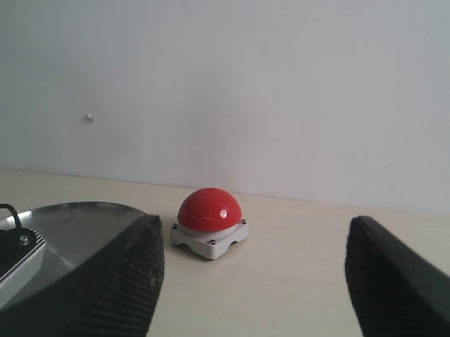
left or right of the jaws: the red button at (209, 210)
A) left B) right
A) left
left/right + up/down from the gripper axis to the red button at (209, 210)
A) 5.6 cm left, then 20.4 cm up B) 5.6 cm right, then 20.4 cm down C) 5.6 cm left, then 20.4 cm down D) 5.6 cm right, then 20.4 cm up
C) 5.6 cm left, then 20.4 cm down
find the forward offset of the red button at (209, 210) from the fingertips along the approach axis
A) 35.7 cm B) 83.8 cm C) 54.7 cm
A) 35.7 cm
